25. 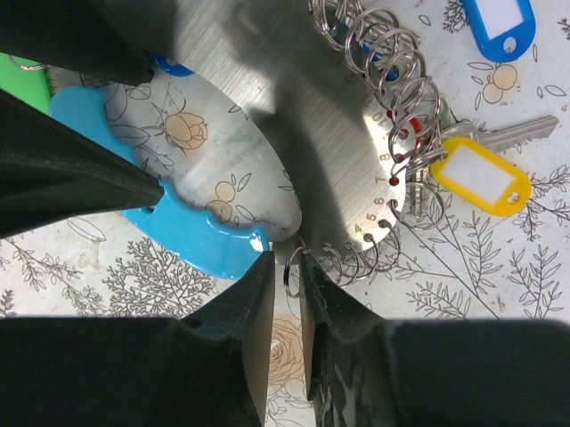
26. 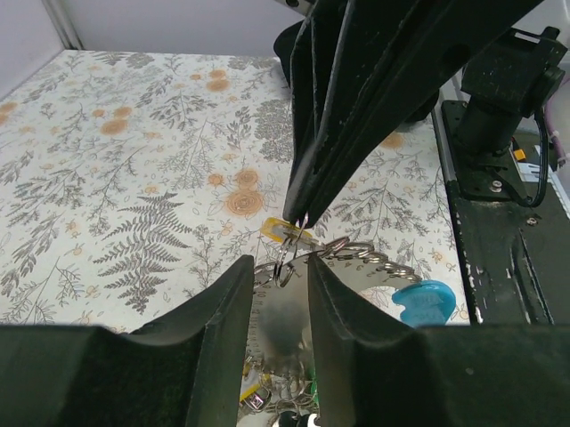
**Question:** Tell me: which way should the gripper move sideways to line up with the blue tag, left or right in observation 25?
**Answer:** right

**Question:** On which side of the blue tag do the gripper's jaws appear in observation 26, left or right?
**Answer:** left

